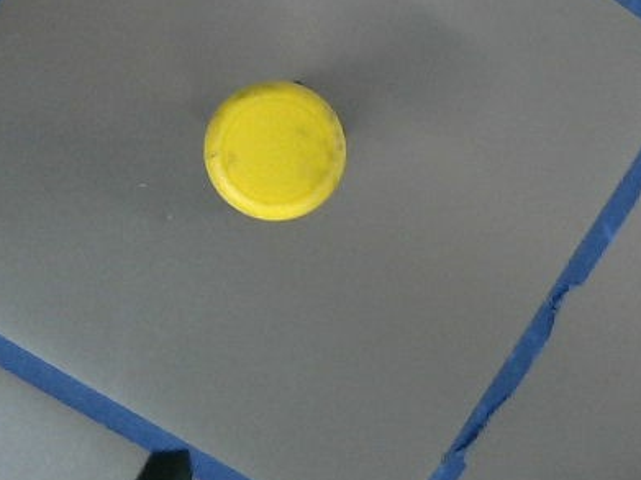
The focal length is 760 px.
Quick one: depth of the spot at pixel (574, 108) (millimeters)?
Close to 285 millimeters.
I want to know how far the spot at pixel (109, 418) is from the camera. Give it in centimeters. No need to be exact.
The depth is 29 centimeters.
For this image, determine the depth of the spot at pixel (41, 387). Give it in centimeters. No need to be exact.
29 centimeters from the camera.
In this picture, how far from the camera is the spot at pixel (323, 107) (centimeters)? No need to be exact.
21 centimeters, roughly.
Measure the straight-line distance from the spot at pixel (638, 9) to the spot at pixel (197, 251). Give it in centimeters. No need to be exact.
Around 19 centimeters, point to point.
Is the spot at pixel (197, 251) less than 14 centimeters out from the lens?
no
